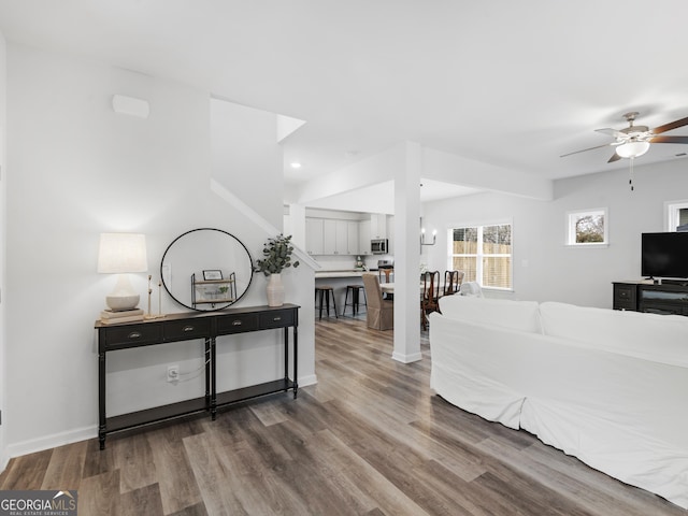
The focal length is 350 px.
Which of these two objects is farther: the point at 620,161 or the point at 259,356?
the point at 620,161

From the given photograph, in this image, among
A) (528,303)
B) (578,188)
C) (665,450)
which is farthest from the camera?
(578,188)

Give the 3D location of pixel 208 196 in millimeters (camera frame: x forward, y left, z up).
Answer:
(3041, 1174, 534)

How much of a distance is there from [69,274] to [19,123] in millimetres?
1050

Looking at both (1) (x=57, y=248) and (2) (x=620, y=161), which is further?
(2) (x=620, y=161)

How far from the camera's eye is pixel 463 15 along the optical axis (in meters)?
2.13

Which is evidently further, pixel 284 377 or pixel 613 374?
pixel 284 377

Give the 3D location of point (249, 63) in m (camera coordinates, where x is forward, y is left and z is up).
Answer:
(2.68, 0.72, 1.48)

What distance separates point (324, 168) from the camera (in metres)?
5.80

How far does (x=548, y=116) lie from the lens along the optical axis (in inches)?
146

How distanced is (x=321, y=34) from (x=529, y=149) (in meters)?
3.69

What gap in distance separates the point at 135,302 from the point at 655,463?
10.8ft

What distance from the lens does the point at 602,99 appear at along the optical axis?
10.7 ft

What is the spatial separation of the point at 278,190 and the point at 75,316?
2593 millimetres

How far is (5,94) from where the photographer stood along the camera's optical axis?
230cm

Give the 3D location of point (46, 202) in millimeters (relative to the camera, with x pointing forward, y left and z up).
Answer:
(2432, 2052, 382)

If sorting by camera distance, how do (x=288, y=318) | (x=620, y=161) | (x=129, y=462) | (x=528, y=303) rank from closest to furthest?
(x=129, y=462), (x=528, y=303), (x=288, y=318), (x=620, y=161)

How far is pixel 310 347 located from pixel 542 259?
5499 millimetres

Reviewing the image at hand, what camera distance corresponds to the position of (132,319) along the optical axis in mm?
2447

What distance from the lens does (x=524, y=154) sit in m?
5.06

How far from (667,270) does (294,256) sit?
538 cm

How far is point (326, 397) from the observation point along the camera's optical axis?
10.5 feet

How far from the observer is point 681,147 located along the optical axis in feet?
15.5
